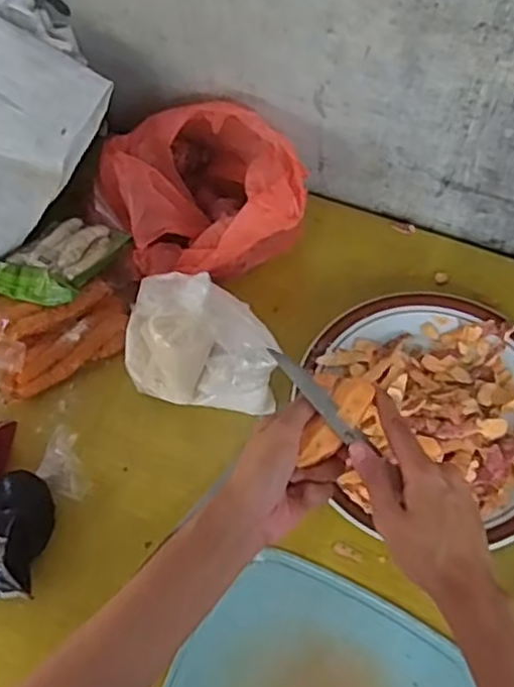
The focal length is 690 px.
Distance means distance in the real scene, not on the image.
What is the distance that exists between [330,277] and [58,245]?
0.923 feet

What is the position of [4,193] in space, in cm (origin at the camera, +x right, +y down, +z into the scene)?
(-24.9, -14.8, 66.5)

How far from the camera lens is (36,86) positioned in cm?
67.7

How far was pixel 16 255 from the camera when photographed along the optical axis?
0.672m

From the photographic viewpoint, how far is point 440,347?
2.205ft

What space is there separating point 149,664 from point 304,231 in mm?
498

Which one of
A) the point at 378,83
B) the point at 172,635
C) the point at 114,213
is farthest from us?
the point at 114,213

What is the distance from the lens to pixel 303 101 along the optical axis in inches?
26.73

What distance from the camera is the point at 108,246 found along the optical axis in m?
0.690

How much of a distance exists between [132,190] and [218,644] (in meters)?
0.426

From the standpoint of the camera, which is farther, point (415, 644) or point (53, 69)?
point (53, 69)

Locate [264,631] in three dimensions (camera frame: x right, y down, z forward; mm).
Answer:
(6, 233, 570)

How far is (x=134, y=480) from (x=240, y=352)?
162mm

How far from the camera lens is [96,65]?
29.15 inches

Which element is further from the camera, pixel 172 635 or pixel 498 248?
pixel 498 248

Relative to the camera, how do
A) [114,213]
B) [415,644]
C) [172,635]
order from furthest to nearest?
1. [114,213]
2. [415,644]
3. [172,635]

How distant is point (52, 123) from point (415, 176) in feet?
1.223

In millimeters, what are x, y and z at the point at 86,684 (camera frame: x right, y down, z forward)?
(-92, 182, 374)

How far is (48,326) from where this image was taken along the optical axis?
0.665 metres

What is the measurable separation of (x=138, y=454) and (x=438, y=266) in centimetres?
36.9

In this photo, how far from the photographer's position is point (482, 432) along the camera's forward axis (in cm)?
61.6

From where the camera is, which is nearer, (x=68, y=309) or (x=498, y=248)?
(x=68, y=309)

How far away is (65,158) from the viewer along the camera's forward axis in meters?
0.683
